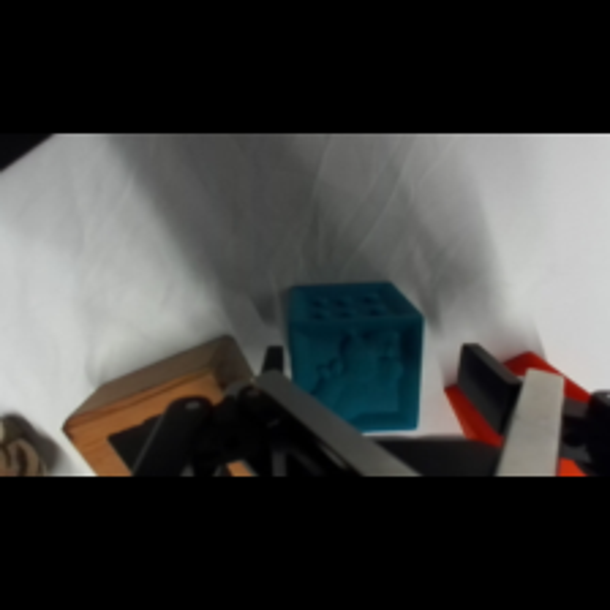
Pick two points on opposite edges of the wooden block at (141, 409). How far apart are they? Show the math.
True size ~ 9.1 cm
Edge pixels: (85, 455), (230, 340)
Size in the image = sqrt((230 - 85)**2 + (455 - 340)**2) = 185 px
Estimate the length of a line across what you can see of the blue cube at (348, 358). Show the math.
True size ~ 5.3 cm
Edge pixels: (292, 358), (420, 358)
Size in the image = 420 - 292 = 128 px
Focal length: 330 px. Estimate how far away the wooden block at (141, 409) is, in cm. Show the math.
Distance from the camera = focal length * true size / size in the image = 330 * 9.1 / 185 = 16.2 cm
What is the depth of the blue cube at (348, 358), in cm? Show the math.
Distance from the camera = focal length * true size / size in the image = 330 * 5.3 / 128 = 13.7 cm
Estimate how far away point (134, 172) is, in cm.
15.7
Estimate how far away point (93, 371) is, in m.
0.19
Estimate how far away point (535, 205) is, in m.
0.16
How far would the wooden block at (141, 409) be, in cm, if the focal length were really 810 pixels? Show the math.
Distance from the camera = focal length * true size / size in the image = 810 * 9.1 / 185 = 39.8 cm
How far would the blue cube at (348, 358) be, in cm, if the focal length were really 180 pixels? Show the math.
Distance from the camera = focal length * true size / size in the image = 180 * 5.3 / 128 = 7.5 cm
